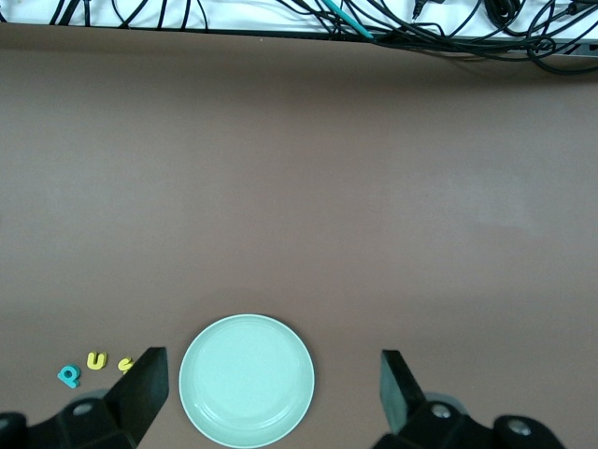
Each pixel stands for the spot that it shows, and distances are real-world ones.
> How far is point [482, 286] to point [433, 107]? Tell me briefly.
Around 0.300 m.
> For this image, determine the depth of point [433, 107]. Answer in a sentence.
Point [433, 107] sits about 0.581 m away.
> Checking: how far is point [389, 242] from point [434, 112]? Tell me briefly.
Approximately 0.222 m.
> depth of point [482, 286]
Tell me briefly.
0.579 m from the camera.
